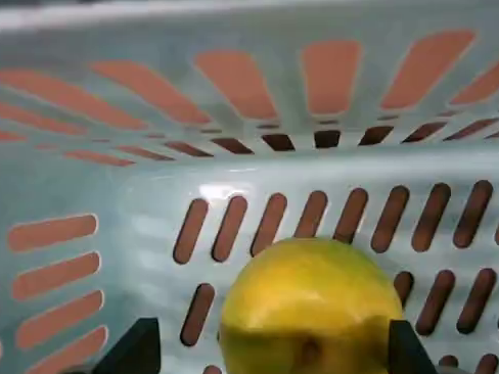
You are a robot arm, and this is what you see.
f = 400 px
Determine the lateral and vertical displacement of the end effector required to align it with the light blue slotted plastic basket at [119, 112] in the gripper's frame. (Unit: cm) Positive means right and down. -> -3.7, -7.9
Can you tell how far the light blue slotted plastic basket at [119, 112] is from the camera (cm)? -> 10.2
